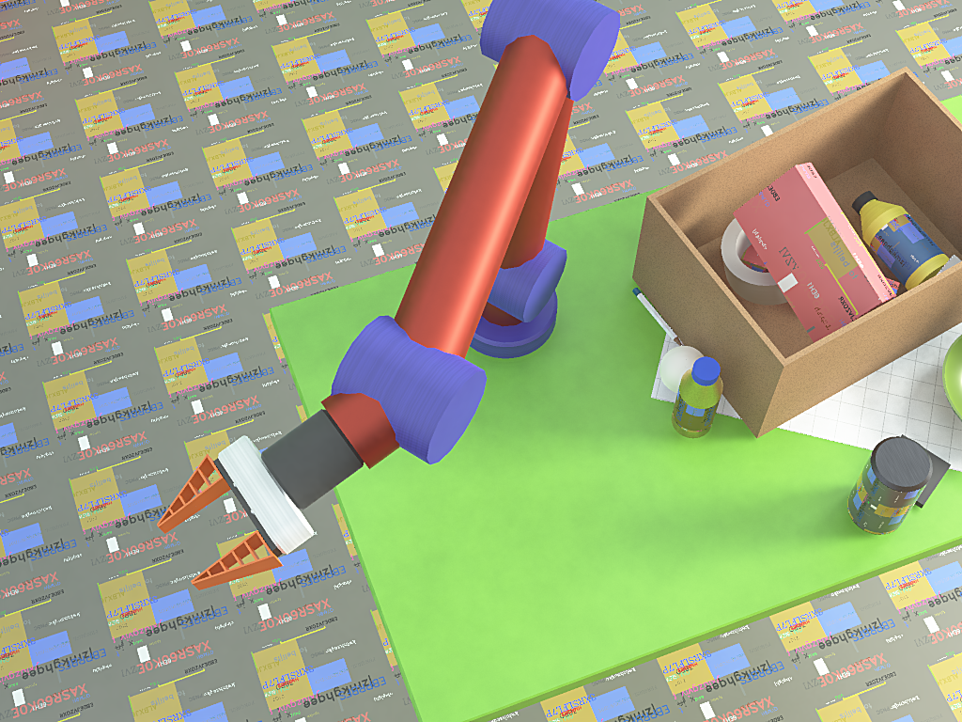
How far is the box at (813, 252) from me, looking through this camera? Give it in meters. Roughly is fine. 1.7 m.
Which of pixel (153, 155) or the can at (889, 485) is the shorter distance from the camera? The can at (889, 485).
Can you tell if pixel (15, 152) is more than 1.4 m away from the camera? Yes.
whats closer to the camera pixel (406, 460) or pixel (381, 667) Pixel (406, 460).
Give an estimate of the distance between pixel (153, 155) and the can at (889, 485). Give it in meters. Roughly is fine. 1.7 m.
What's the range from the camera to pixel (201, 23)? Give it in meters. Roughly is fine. 3.0 m.
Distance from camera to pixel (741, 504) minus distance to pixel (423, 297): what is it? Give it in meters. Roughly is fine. 0.4 m.
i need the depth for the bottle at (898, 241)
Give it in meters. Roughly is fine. 1.8 m.
